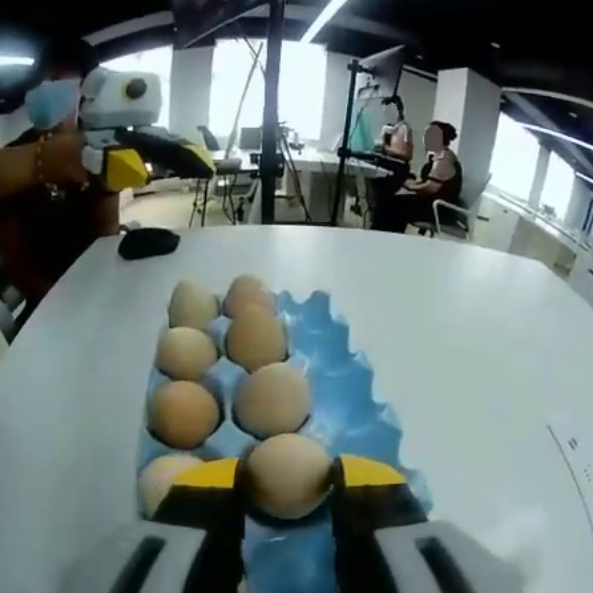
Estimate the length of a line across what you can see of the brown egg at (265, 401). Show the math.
Physical size ~ 4.2 cm
Edge pixels: (234, 409), (309, 391)
Size in the image = sqrt((309 - 234)**2 + (409 - 391)**2) = 77 px
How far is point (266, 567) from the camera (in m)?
0.088
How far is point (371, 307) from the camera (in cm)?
29.8
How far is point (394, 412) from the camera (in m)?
0.155
